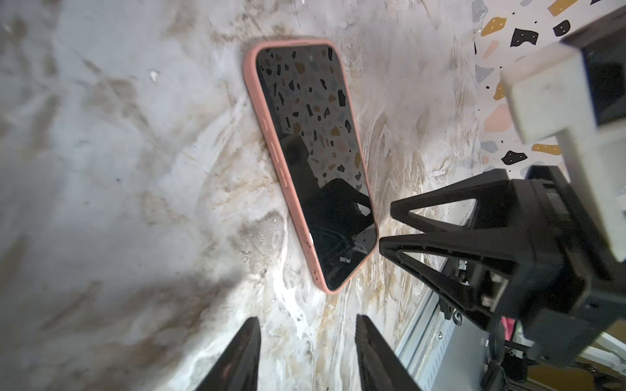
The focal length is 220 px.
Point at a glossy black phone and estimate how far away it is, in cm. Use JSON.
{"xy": [315, 142], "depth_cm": 14.2}
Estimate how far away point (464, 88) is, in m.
0.40
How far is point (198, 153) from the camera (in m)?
0.10
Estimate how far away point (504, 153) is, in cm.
53.4
